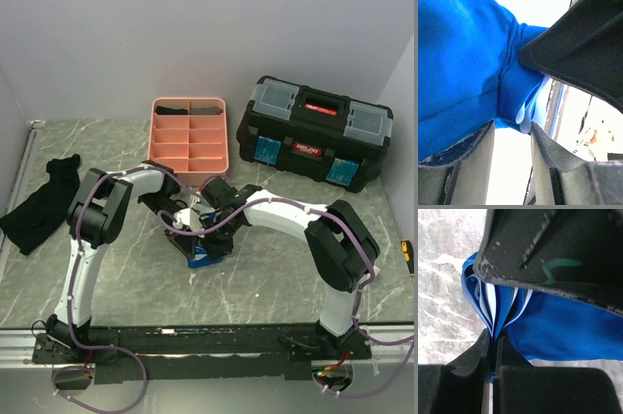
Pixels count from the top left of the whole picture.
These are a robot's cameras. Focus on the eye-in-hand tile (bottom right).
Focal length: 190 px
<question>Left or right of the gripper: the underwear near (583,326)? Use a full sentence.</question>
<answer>With respect to the fingers, the underwear near (583,326) is located on the right.</answer>
